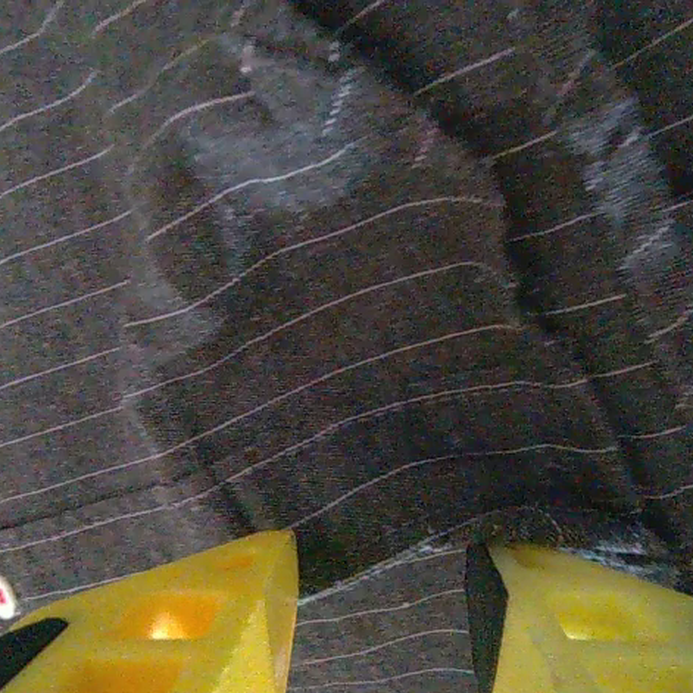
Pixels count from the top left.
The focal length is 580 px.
how far left or right do the fingers have to go to be in line with the cloth at pixel (403,280)
(in centimetres) Tell me briefly. 0.3 cm right or so.
Which one, up or down in the camera frame, makes the tool point straight at the cloth at pixel (403,280)? Tell me briefly. That's a move up.
How far is it, along the gripper's heading, from the fingertips to the cloth at pixel (403,280)? (in centimetres) Tell me briefly. 2.2 cm in the pointing direction.
